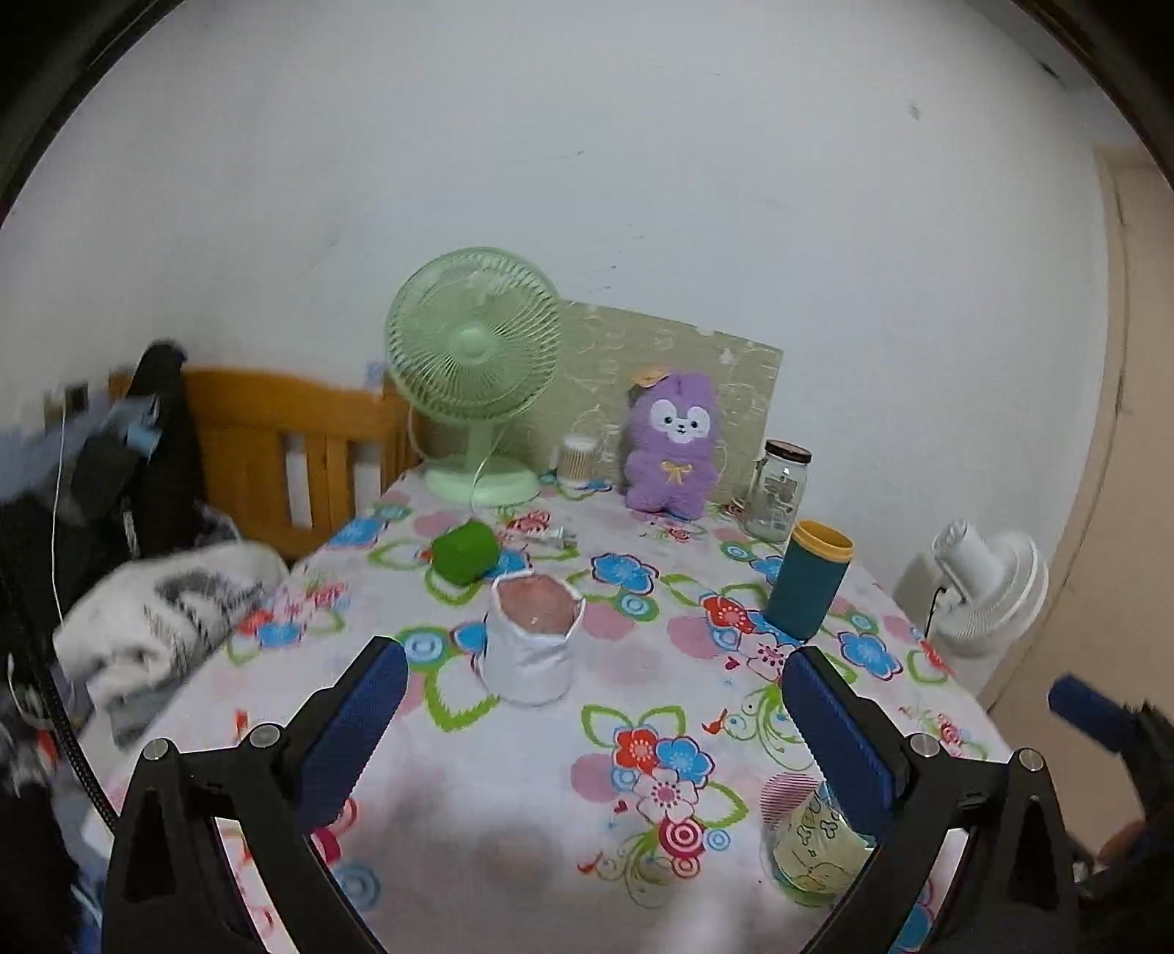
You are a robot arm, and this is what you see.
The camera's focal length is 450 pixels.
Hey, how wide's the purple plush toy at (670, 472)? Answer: roughly 12.3 cm
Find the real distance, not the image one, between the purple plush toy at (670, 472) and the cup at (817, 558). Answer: roughly 29.0 cm
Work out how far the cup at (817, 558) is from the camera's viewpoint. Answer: roughly 37.9 cm
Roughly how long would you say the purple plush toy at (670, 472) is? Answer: roughly 21.6 cm
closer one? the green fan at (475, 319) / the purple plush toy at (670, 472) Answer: the green fan
